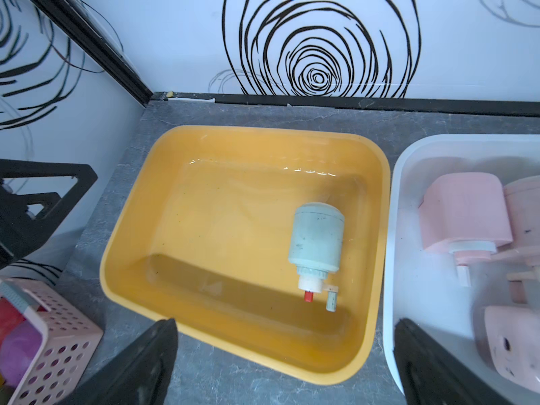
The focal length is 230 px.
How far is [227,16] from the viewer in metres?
0.359

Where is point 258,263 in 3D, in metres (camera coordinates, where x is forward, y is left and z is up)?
(0.324, 0.015, -0.081)

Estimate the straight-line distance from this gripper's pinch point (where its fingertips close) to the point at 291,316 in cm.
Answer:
21.1

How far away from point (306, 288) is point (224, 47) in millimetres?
403

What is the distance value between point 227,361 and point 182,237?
0.598 feet

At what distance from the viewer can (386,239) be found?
21.7cm

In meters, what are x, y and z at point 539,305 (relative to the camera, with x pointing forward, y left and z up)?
(0.212, -0.275, -0.098)

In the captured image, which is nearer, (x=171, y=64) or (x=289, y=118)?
(x=289, y=118)

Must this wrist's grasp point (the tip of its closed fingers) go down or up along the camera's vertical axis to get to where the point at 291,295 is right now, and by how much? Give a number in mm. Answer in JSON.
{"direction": "down", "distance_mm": 63}

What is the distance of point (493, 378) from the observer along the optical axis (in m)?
0.210

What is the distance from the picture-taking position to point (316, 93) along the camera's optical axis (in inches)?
16.62

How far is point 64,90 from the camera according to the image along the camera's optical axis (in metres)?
0.462

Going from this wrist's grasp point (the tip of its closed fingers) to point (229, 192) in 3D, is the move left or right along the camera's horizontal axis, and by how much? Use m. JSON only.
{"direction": "left", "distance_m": 0.073}

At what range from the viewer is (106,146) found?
541 mm

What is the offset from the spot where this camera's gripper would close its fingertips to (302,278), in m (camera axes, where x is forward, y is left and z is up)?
(0.134, -0.027, -0.022)

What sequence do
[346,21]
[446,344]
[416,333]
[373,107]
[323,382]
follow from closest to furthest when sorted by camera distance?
[416,333], [323,382], [446,344], [346,21], [373,107]

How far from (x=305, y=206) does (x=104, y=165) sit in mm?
523

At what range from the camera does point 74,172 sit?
0.688 ft

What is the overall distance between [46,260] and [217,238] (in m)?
0.386

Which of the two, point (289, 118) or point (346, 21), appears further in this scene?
point (289, 118)

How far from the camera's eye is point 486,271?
0.235m

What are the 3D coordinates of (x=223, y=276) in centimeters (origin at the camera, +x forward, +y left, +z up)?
(33.4, 6.7, -10.1)

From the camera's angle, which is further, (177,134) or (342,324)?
(177,134)

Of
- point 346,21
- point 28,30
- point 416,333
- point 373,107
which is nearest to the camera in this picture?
point 416,333

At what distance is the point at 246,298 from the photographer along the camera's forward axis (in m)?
0.313

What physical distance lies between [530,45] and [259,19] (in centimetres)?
35.5

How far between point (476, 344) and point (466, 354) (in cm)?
1.4
